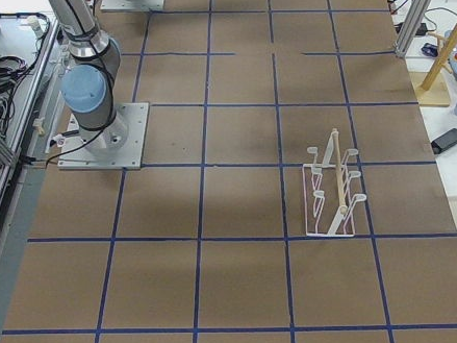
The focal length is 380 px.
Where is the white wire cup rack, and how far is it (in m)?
(330, 200), 1.115 m
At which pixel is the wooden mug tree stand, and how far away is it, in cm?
(431, 87), 140.8 cm
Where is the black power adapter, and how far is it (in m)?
(454, 136), 1.304 m
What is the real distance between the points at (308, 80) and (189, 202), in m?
0.61
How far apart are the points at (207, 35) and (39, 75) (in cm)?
134.3
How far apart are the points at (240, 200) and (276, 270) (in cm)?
22.9
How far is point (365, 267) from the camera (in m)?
1.02
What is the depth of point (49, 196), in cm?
113.0
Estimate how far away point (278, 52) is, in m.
1.43
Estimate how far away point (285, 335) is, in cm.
93.8
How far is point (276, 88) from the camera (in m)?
1.34
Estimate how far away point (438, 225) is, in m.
1.07
